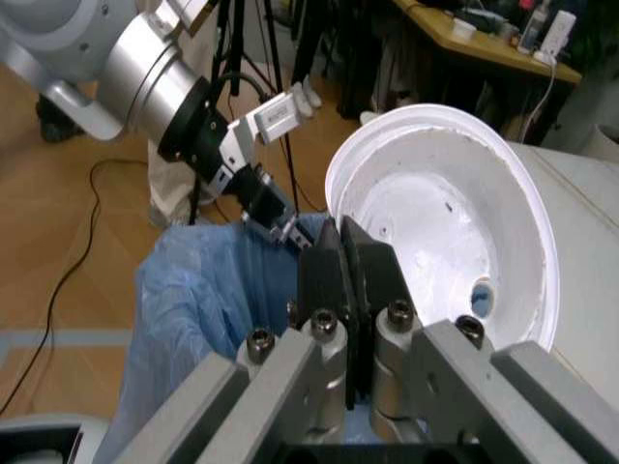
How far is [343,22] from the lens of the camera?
2.311 meters

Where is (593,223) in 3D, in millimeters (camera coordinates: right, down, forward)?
(472, -16, 507)

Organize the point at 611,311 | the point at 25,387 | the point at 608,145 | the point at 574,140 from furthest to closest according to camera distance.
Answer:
the point at 574,140 → the point at 608,145 → the point at 25,387 → the point at 611,311

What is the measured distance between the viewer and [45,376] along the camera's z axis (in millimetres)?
927

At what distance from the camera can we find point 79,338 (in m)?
1.011

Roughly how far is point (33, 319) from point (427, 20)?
1.766 meters

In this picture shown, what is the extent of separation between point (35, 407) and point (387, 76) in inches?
86.03

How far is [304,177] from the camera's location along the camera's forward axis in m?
1.796

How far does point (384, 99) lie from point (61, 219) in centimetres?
193.8

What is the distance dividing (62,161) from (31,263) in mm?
490

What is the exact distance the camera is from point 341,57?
2.549 meters

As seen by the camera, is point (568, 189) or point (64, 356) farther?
point (64, 356)

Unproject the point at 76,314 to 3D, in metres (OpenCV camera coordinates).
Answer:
(-0.781, 0.198, 1.052)

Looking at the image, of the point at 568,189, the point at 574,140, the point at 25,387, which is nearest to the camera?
the point at 568,189

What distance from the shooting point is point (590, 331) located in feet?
1.150

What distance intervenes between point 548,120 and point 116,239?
2069 millimetres

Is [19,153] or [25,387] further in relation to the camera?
[19,153]

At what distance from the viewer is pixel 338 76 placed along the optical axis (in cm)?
263.3

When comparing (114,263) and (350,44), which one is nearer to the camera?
(114,263)

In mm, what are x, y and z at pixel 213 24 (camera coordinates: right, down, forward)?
(-282, -482, 938)

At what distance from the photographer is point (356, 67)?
7.246 ft

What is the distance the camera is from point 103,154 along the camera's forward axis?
5.044 feet

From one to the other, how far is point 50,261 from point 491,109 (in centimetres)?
259.3
